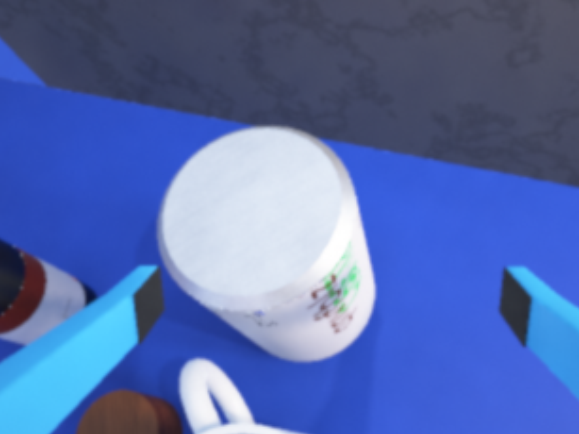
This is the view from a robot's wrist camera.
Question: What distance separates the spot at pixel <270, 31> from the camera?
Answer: It's roughly 0.752 metres from the lens.

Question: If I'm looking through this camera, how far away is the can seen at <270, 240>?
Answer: Roughly 0.177 metres from the viewpoint.

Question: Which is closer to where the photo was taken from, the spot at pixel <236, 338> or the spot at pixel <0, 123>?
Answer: The spot at pixel <236, 338> sits closer.

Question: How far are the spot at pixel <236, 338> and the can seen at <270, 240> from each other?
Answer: My estimate is 0.120 metres.

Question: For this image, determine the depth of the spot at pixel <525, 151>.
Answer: Its depth is about 0.793 metres.

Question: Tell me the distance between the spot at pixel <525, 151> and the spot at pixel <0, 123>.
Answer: roughly 0.710 metres

